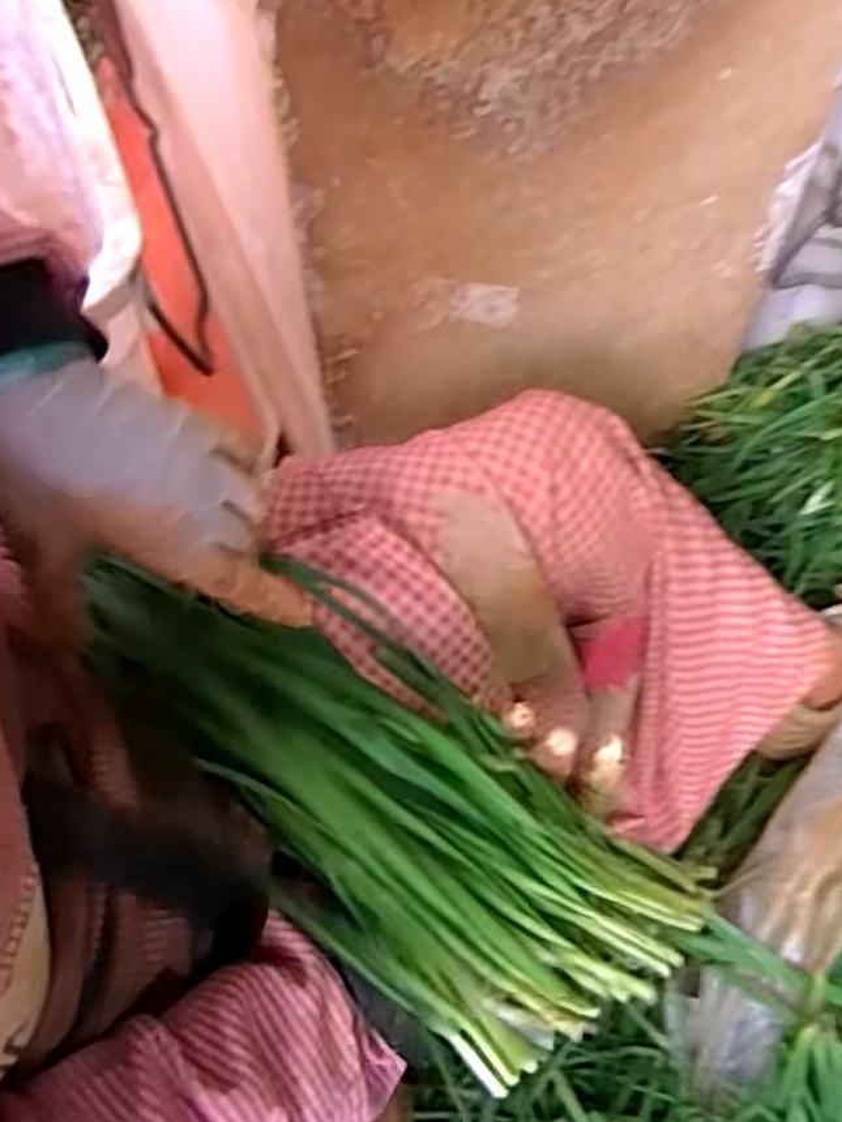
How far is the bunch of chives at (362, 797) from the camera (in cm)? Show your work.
Edge pixels: (90, 566), (618, 1009)
Physical size ~ 31.2 cm
Size in the image = sqrt((618 - 90)**2 + (1009 - 566)**2) = 689 px
Focal length ~ 910 px
Depth = focal length * physical size / size in the image = 910 * 31.2 / 689 = 41.2 cm
